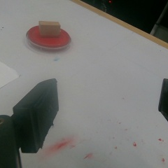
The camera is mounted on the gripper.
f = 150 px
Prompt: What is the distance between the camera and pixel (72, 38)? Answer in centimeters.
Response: 32.8 cm.

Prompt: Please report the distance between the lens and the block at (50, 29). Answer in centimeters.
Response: 27.3 cm.

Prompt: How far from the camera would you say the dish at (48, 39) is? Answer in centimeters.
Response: 27.8 cm.

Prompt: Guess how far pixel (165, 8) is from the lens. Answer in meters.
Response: 1.378 m.

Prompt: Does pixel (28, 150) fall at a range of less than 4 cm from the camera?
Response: Nope.

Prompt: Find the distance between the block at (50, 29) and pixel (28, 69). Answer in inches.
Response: 3.5 in.

